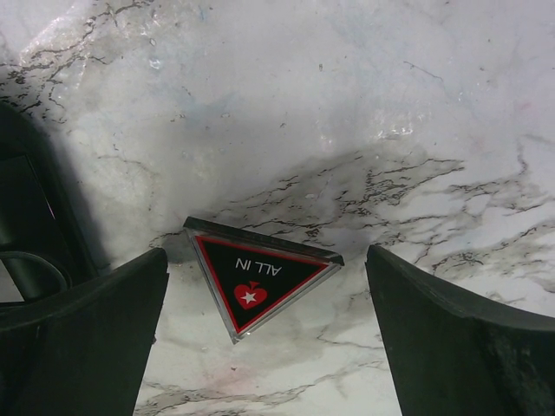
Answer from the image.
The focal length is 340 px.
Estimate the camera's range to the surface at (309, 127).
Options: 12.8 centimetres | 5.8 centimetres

12.8 centimetres

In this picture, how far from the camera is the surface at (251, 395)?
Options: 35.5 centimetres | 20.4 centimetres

20.4 centimetres

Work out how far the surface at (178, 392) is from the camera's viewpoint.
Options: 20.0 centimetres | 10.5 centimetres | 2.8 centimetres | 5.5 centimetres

20.0 centimetres

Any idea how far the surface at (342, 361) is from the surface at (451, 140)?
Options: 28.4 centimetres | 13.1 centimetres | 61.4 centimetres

13.1 centimetres

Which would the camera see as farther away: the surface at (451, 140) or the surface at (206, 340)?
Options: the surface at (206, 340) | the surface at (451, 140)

the surface at (206, 340)

